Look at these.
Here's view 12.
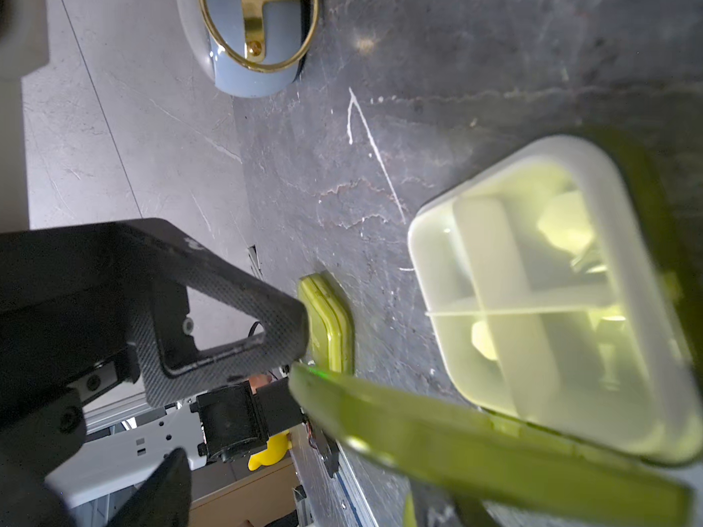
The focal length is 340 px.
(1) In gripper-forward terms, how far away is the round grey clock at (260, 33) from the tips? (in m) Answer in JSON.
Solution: {"answer_m": 0.143}
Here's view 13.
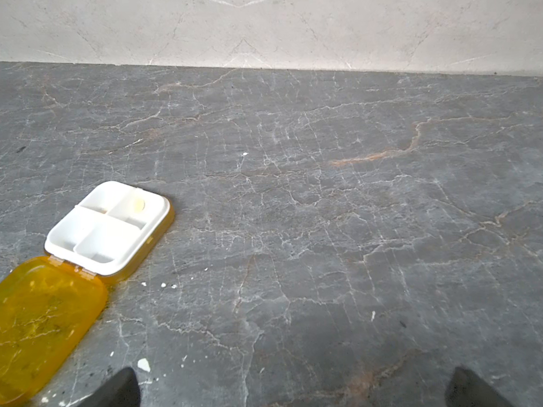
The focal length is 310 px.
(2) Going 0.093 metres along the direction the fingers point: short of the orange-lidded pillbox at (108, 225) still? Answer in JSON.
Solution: {"answer": true}
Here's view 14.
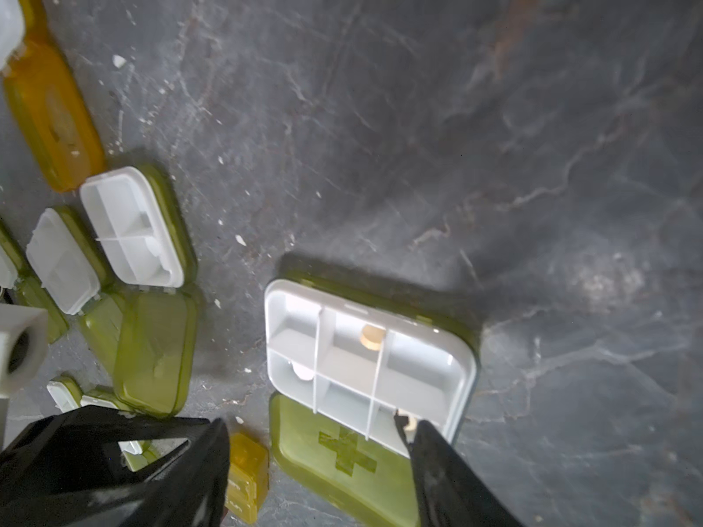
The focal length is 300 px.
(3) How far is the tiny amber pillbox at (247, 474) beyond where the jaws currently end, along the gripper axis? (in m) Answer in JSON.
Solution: {"answer_m": 0.065}
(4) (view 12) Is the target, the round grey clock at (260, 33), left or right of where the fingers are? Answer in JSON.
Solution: {"answer": "left"}
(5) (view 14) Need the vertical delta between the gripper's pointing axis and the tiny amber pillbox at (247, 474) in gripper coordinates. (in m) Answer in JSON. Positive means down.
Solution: {"down_m": 0.135}
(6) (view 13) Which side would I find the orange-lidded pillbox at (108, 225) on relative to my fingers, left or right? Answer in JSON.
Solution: {"answer": "left"}
